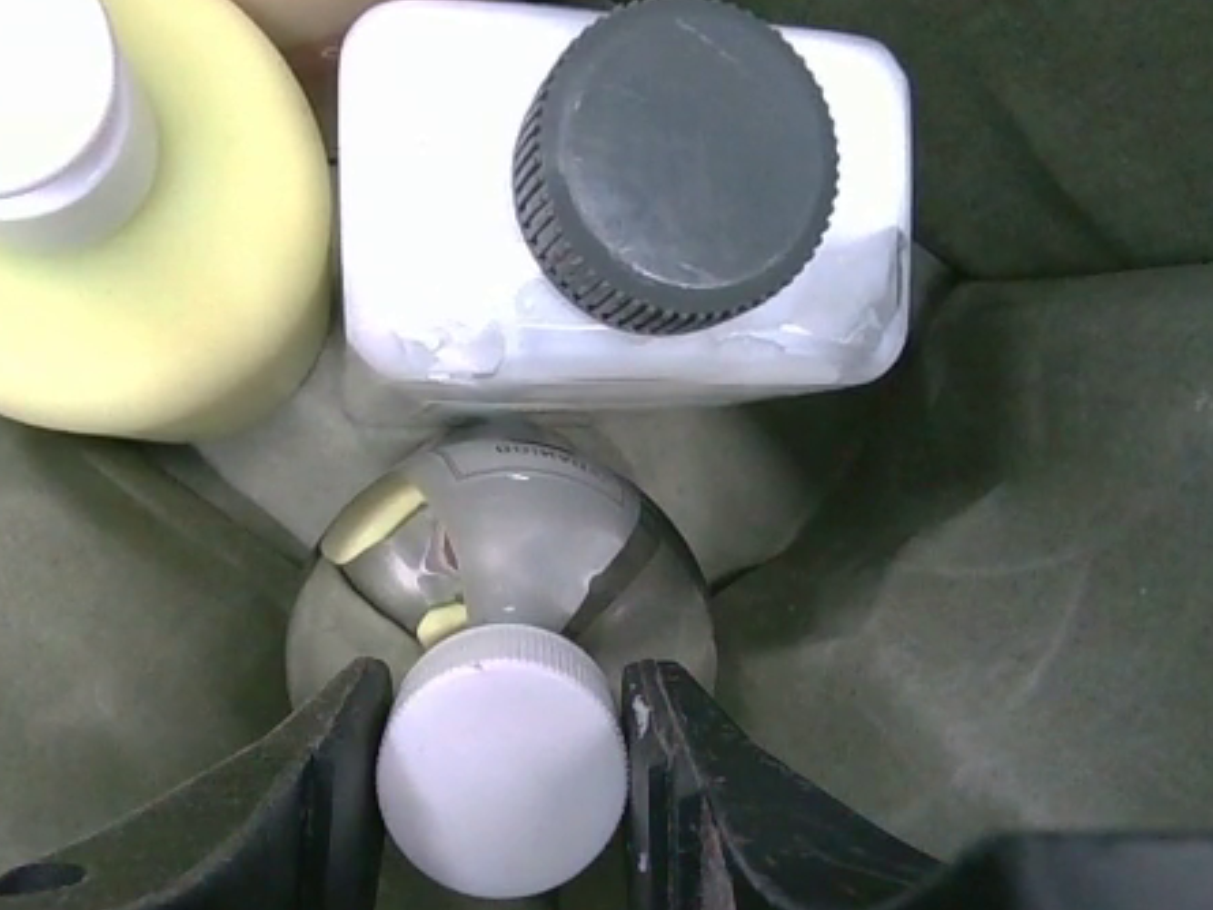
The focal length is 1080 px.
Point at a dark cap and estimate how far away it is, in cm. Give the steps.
Position in the image: (622, 208)
Edge pixels: (524, 238), (819, 90)
Size in the image = √((819 - 524)² + (238 - 90)²) = 330 px
Actual size ≈ 3.7 cm
Depth = focal length · actual size / size in the image = 1080 · 3.7 / 330 = 12.1 cm
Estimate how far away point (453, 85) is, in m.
0.126
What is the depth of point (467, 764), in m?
0.125
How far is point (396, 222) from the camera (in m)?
0.129
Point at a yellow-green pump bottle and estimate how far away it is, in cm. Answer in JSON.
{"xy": [53, 194], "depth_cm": 12.2}
